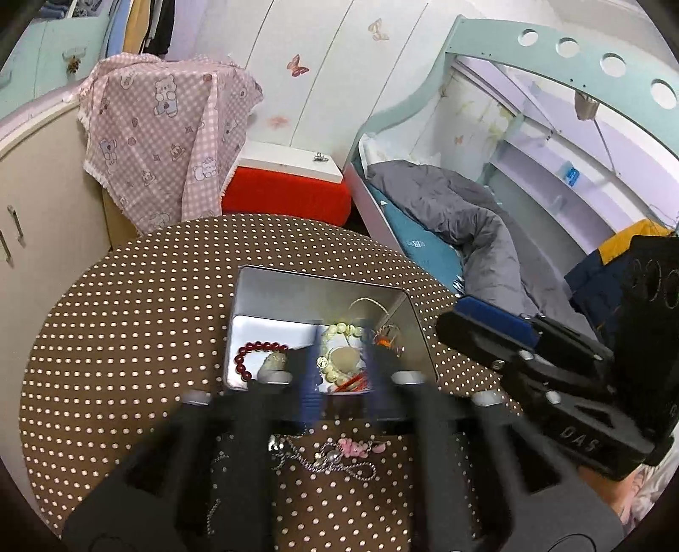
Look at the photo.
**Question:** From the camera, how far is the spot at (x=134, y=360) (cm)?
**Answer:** 14.7 centimeters.

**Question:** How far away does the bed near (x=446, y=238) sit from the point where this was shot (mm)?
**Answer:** 1126 millimeters.

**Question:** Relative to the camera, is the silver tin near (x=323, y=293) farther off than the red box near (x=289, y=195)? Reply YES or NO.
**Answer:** NO.

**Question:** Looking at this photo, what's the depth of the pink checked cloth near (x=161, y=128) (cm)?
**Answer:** 57.1 centimeters.

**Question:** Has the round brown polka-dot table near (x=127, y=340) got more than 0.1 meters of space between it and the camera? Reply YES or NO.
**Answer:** YES.

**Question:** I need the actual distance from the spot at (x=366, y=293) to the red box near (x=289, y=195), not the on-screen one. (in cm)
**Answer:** 116.6 centimeters.

